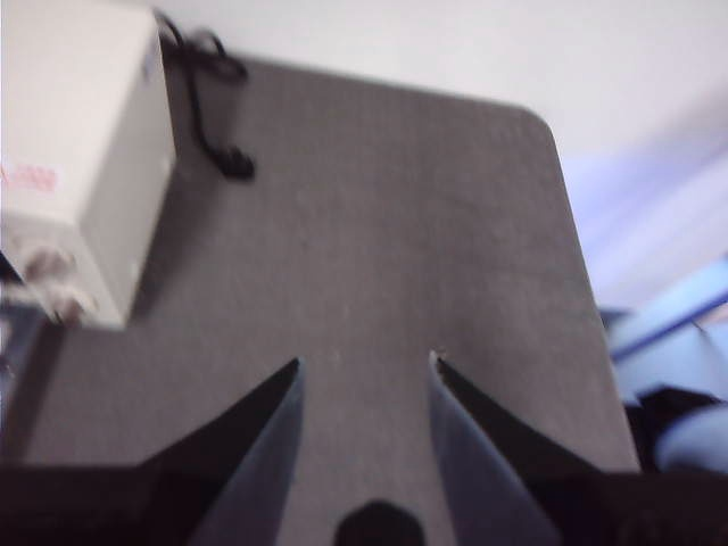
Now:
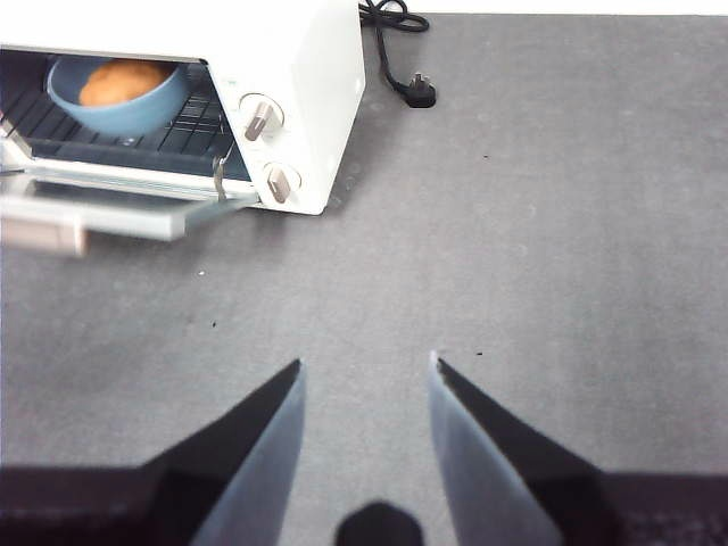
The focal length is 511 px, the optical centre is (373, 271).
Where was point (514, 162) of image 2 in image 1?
[332, 253]
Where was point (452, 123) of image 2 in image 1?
[271, 202]
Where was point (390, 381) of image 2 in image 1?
hidden
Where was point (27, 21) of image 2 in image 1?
out of view
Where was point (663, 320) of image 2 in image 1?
hidden
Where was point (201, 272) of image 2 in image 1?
out of view
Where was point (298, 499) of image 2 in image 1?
out of view
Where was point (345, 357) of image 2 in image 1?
hidden
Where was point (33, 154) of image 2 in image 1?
out of view
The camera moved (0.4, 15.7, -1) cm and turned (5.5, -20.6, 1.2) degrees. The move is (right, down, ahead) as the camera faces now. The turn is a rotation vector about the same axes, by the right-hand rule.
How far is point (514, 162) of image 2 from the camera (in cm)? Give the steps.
In image 1: (332, 253)
Lens distortion: small
Without the rotation = (332, 253) rotated by (-5.5, 20.6, -1.2) degrees = (520, 302)
Shift in y = 302 - 162 = 140 px
Pixels from centre = 302 - 271 = 31 px
Depth = (focal length * move down - pixels from centre * move ahead) / shift = (511 * 15.7 - 31 * (-1)) / 140 = (8022.7 - (-31)) / 140 = 8053.7 / 140 = 57.5 cm
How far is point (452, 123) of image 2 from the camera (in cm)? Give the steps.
In image 1: (271, 202)
Lens distortion: small
Without the rotation = (271, 202) rotated by (-5.5, 20.6, -1.2) degrees = (456, 252)
Shift in y = 252 - 123 = 129 px
Pixels from centre = 252 - 271 = -19 px
Depth = (focal length * move down - pixels from centre * move ahead) / shift = (511 * 15.7 - (-19) * (-1)) / 129 = (8022.7 - 19) / 129 = 8003.7 / 129 = 62.0 cm
